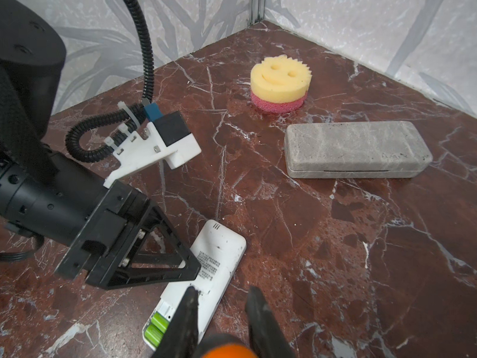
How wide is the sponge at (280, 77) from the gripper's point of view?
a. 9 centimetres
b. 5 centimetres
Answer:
a
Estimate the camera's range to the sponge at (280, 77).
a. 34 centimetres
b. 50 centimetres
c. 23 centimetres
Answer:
a
